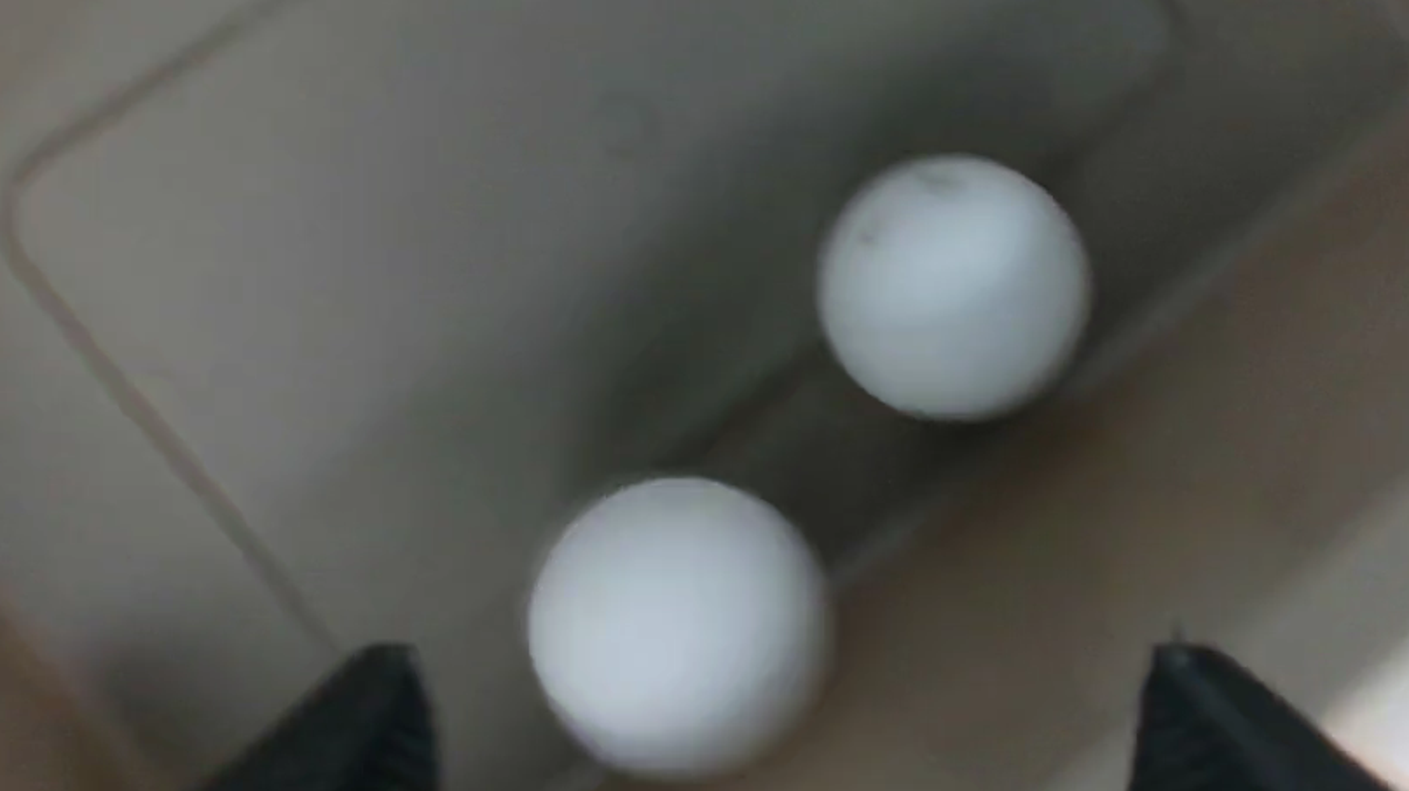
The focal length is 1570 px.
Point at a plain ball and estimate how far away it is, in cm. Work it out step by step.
Location: (680, 601)
Endpoints: (528, 628), (830, 628)
Size in the image = 830 − 528 = 302 px
Physical size ≈ 4.3 cm
Distance = focal length × physical size ÷ size in the image = 1570 × 4.3 ÷ 302 = 22.4 cm
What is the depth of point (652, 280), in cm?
25.7
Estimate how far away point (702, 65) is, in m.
0.262
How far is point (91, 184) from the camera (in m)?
0.247
